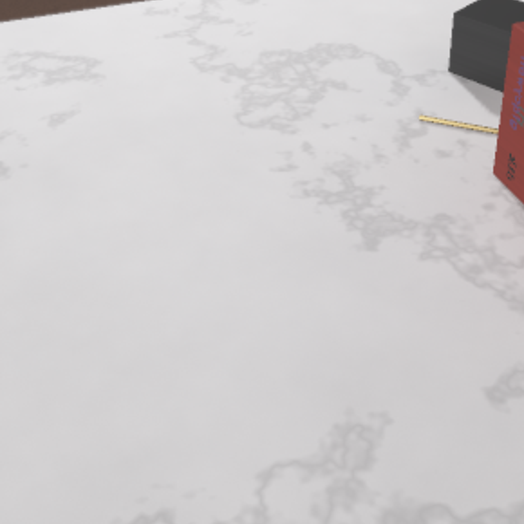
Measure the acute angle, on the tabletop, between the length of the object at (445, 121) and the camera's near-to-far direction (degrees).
64

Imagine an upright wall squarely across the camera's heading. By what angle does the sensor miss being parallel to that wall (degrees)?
40

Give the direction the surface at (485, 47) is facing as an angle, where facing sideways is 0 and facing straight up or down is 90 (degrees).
0

